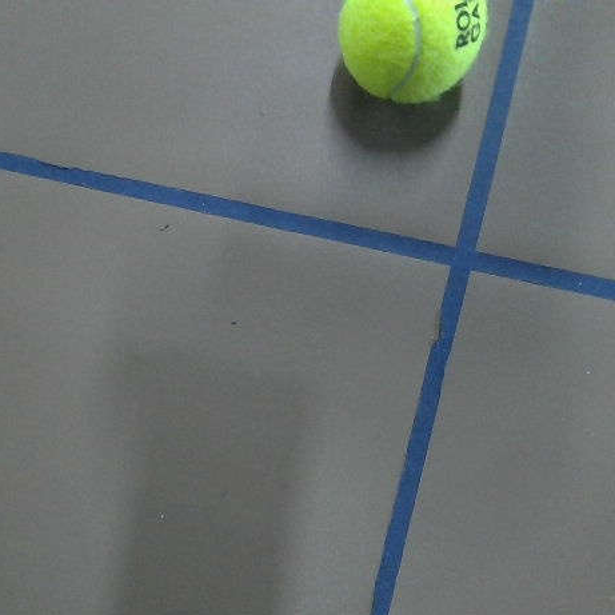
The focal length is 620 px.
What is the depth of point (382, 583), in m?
0.322
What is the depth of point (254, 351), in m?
0.334
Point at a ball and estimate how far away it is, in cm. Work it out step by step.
Pixel: (407, 50)
Edge pixels: (342, 52), (478, 52)
Span in pixels = 478 - 342 = 136 px
Real span: about 6.2 cm
Depth = focal length * real span / span in pixels = 620 * 6.2 / 136 = 28.3 cm
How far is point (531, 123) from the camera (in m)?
0.319
